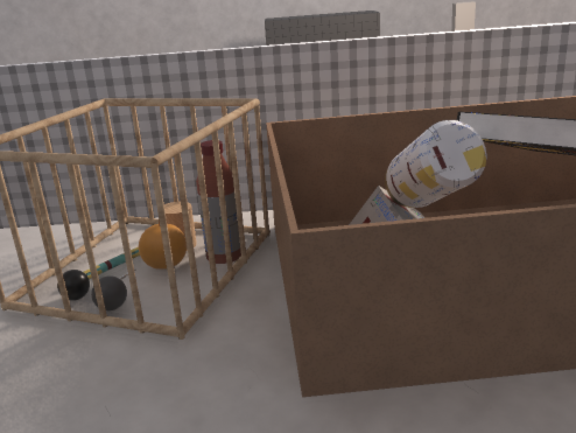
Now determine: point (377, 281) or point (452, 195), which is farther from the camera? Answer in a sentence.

I think point (452, 195).

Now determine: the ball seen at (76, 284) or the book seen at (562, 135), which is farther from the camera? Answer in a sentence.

I think the ball.

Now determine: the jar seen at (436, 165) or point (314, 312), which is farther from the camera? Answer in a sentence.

I think the jar seen at (436, 165).

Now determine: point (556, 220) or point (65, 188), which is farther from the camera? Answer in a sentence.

I think point (65, 188).

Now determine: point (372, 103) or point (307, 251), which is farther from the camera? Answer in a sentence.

I think point (372, 103).

